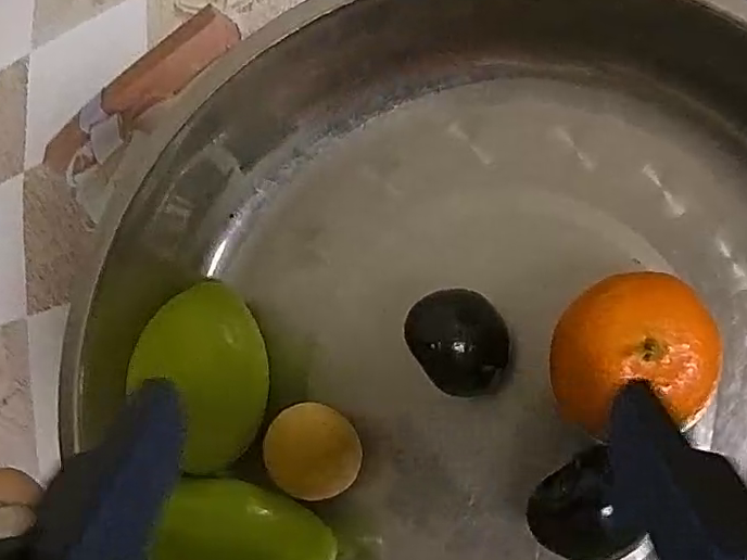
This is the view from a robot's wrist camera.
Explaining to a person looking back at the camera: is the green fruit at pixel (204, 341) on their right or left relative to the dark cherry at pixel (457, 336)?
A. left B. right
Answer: B
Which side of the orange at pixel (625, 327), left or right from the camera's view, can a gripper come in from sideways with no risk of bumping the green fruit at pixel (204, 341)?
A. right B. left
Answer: A
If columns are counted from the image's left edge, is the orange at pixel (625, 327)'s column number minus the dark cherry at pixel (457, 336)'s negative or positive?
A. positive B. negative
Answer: A
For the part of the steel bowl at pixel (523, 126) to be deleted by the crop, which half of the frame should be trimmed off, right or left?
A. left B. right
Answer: B
